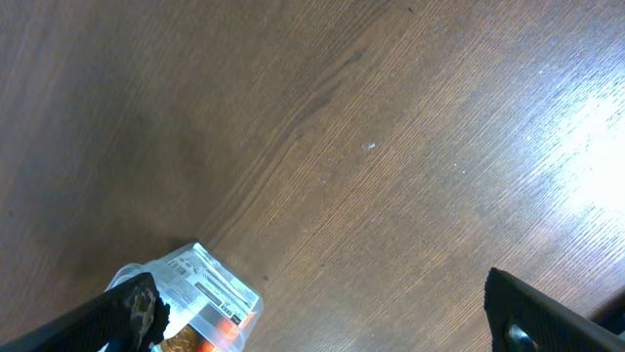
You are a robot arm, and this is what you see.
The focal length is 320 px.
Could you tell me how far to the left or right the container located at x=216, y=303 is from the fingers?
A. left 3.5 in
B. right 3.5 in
A
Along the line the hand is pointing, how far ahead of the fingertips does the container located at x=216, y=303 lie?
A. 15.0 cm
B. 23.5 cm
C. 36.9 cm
A
